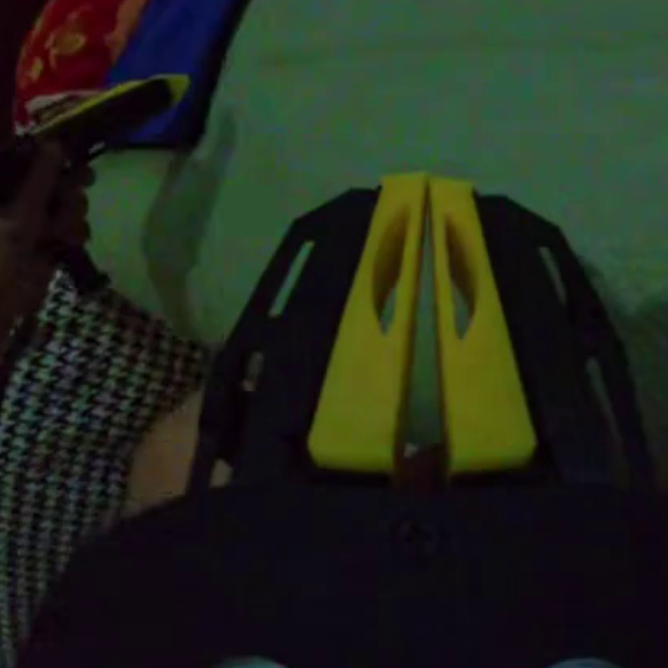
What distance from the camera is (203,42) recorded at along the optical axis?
0.819 meters

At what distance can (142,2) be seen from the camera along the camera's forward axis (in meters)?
1.210

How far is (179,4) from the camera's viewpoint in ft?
3.115

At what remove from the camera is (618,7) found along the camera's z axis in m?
0.301

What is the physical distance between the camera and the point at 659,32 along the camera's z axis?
27.5cm

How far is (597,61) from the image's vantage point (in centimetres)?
31.4

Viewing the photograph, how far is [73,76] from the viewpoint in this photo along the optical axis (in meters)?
1.233

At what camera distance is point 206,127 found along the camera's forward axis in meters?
0.781

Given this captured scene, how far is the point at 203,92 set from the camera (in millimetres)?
813

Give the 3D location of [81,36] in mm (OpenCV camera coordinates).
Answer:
(-924, -913, 1222)
